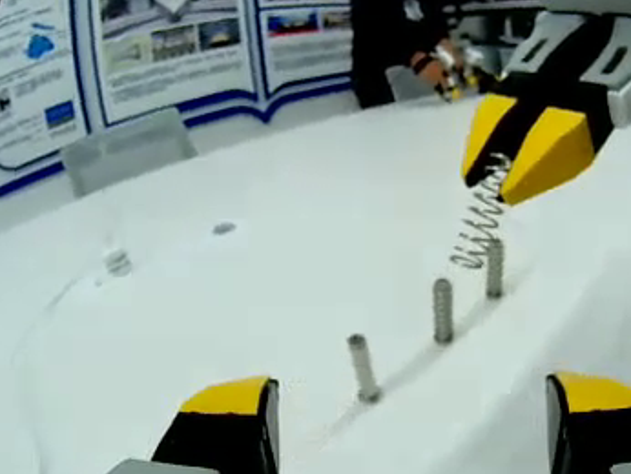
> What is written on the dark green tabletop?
The tabletop is white, not dark green, and no writing can be seen on it.
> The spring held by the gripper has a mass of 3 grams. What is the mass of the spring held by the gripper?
The spring has a mass of 3 grams.
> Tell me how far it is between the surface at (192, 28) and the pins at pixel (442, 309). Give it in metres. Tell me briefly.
Roughly 2.211 metres in a straight line.
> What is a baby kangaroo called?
A joey
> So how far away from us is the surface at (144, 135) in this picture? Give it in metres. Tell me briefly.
Roughly 1.076 metres from the viewpoint.
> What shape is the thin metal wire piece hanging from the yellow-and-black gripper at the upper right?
A coil or spiral
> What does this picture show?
A yellow-and-black robot gripper holds a metal spring above a white table with small upright posts, with posters and a person in the background.
